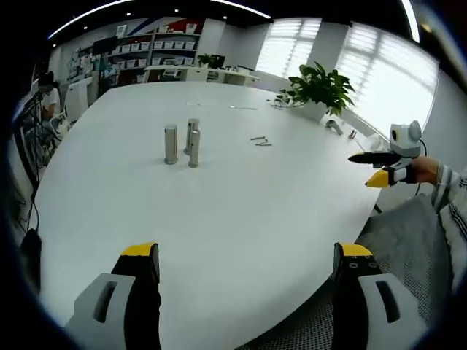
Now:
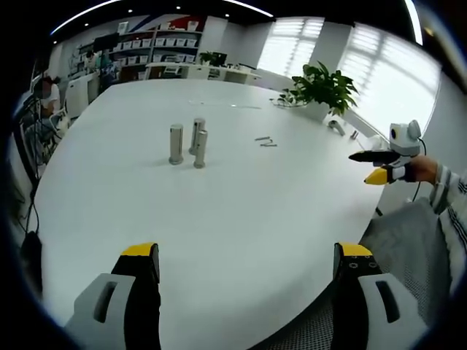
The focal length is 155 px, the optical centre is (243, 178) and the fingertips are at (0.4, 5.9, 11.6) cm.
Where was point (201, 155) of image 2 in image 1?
[195, 154]
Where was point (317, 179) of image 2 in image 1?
[313, 178]
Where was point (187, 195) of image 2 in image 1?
[181, 193]
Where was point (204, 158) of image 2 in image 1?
[198, 158]
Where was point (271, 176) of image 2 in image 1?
[267, 174]
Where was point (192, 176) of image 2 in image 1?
[187, 176]
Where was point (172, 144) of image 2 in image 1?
[167, 144]
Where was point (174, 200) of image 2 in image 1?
[168, 198]
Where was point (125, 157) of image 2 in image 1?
[122, 157]
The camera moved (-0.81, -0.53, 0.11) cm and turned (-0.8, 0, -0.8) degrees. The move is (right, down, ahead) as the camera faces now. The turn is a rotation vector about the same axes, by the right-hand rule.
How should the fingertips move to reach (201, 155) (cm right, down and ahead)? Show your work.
Same point in image 1: (195, 154)
Lens distortion: small
Without the rotation = (195, 154) rotated by (0.8, 0, 0.8) degrees = (195, 151)
Shift in x = 195 - 201 = -6 px, too small to triangulate
Depth ≈ 23.4 cm
Right of the camera ≈ -6.6 cm
Down from the camera ≈ -3.6 cm
Offset = (right, down, depth) - fingertips = (-6.6, -3.6, 23.4) - (0.4, 5.9, 11.6) = (-7.0, -9.5, 11.8) cm
Between the fingers? no
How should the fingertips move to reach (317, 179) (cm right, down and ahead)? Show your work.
Same point in image 1: (313, 178)
Lens distortion: small
Without the rotation = (313, 178) rotated by (0.8, 0, 0.8) degrees = (313, 177)
Shift in x = 313 - 317 = -4 px, too small to triangulate
Depth ≈ 31.9 cm
Right of the camera ≈ 16.4 cm
Down from the camera ≈ 0.3 cm
Offset = (right, down, depth) - fingertips = (16.4, 0.3, 31.9) - (0.4, 5.9, 11.6) = (16.0, -5.6, 20.3) cm
Between the fingers? no
